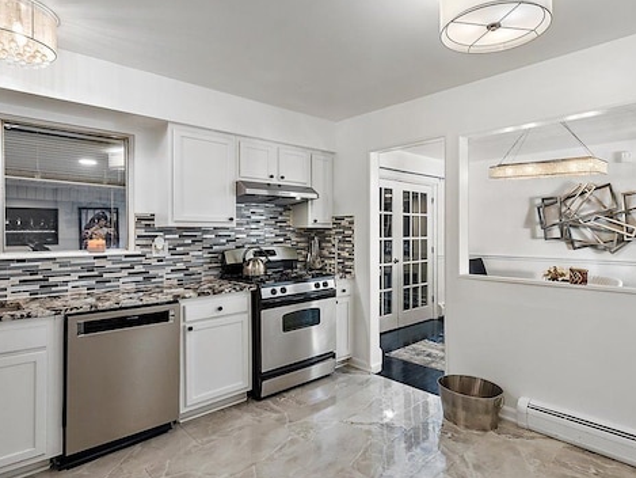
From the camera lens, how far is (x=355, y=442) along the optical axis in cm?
252

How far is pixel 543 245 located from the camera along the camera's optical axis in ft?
16.2

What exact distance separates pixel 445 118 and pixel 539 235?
2.80 metres

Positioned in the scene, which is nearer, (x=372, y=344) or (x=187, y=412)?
(x=187, y=412)

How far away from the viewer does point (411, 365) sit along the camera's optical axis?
152 inches

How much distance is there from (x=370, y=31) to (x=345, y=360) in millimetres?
2966

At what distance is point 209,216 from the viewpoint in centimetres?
328

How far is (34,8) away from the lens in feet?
6.55

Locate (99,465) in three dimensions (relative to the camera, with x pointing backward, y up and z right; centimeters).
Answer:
(-242, -130, -125)

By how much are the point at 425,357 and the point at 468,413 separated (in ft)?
4.85

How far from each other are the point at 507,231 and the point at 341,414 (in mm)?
3700

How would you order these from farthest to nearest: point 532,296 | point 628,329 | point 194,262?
point 194,262 → point 532,296 → point 628,329

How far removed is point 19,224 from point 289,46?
84.5 inches

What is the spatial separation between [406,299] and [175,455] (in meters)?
3.52

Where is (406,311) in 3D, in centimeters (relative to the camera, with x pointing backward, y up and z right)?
(-528, -98, 121)

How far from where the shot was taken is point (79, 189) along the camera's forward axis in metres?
3.07

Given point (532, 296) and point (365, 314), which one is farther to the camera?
point (365, 314)

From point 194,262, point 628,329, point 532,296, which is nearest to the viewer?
point 628,329

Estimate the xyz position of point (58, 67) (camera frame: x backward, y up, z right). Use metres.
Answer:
(-2.57, 1.07, -1.59)

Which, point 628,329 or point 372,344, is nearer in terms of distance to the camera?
point 628,329

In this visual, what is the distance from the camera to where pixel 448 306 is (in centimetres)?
312

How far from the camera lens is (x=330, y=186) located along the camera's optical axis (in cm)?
410

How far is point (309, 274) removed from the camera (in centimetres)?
365
